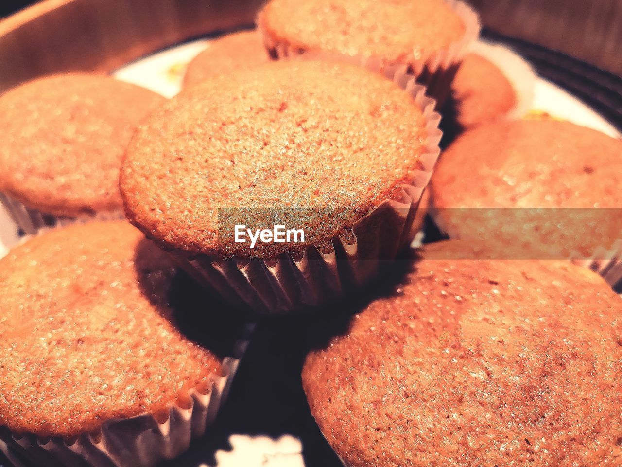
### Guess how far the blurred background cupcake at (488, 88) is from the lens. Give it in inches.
8.2 inches

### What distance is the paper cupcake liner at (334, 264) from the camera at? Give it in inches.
5.3 inches

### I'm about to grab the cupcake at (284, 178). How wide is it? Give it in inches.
2.6 inches

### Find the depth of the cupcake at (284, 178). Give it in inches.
5.2 inches

